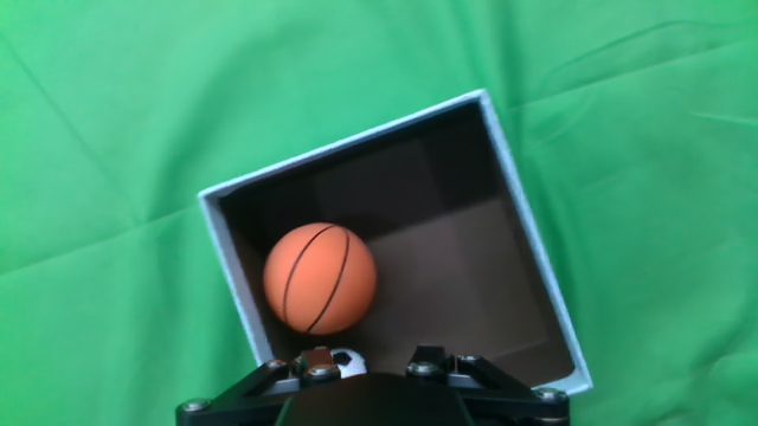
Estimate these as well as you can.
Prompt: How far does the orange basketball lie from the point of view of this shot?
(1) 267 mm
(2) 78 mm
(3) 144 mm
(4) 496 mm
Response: (1) 267 mm

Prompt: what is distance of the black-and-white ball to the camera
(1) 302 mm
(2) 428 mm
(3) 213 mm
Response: (1) 302 mm

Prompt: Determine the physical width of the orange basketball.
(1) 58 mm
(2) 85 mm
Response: (1) 58 mm

